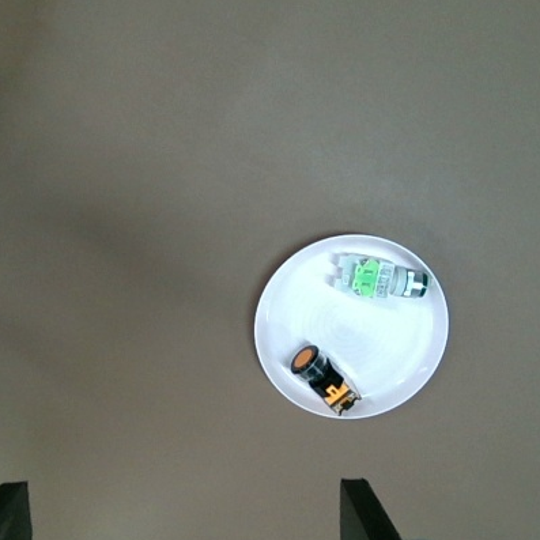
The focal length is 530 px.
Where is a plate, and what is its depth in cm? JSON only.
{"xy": [384, 343], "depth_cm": 52.1}
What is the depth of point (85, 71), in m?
0.482
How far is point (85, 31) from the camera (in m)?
0.475
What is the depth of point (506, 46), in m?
0.457
